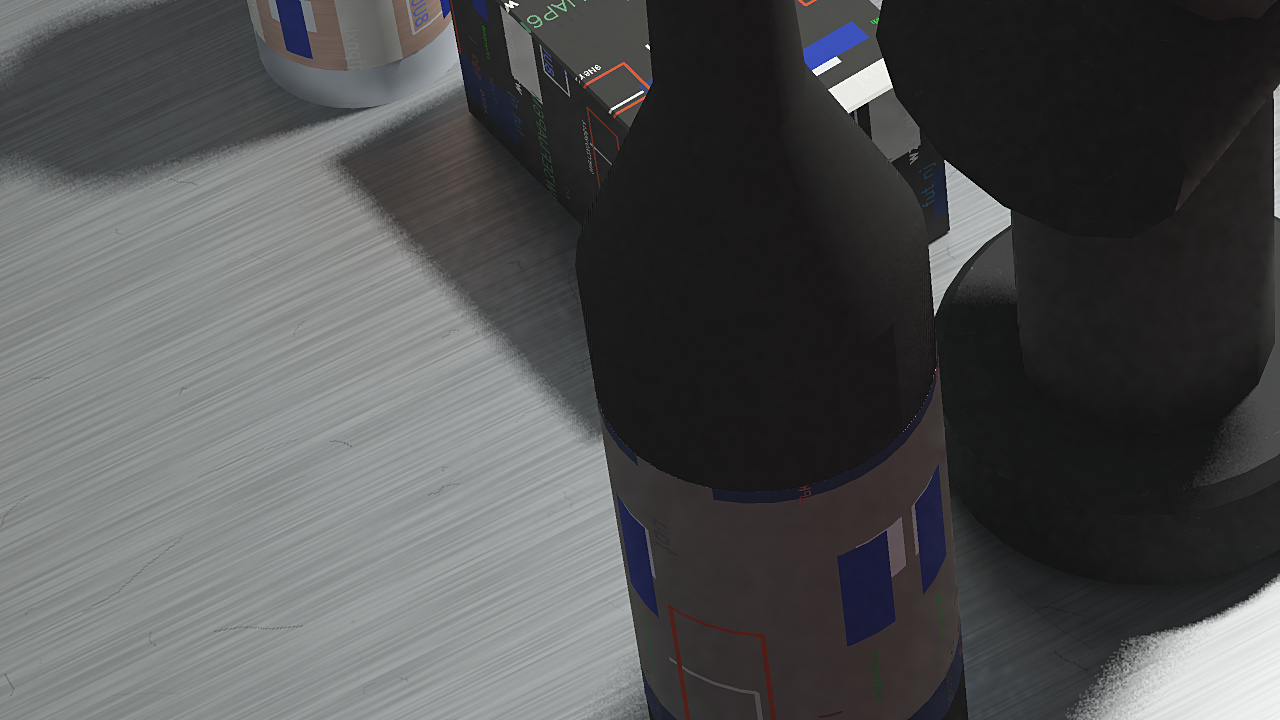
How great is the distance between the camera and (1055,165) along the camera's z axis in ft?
3.713

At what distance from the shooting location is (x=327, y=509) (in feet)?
4.178

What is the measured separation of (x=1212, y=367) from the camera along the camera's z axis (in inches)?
47.39

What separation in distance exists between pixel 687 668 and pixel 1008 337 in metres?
0.158

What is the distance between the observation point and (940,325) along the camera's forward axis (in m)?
1.249

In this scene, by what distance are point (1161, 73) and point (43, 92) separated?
1.329ft

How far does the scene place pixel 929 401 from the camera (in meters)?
1.084

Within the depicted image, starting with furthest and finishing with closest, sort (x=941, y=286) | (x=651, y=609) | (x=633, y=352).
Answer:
(x=941, y=286)
(x=651, y=609)
(x=633, y=352)

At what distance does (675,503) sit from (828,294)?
0.071 meters

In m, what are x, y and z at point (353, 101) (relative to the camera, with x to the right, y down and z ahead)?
(-0.079, -0.071, 1.364)

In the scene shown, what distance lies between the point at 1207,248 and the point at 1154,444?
6.5cm

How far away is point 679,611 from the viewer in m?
1.114

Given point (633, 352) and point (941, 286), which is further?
point (941, 286)

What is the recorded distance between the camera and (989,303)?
125.0 cm

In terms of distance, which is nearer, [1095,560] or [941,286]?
[1095,560]

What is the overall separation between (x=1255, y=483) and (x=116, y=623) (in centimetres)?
28.9

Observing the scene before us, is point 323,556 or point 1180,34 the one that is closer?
point 1180,34

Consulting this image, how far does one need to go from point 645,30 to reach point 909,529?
0.745 ft

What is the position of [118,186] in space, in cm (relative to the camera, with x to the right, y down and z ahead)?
(-14.2, -4.7, 135.6)

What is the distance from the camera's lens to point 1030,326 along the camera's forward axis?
1.215m

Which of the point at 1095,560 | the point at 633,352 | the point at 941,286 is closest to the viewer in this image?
the point at 633,352

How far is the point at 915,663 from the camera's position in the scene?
1.134 meters

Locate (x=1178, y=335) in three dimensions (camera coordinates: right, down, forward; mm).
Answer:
(129, -6, 1191)
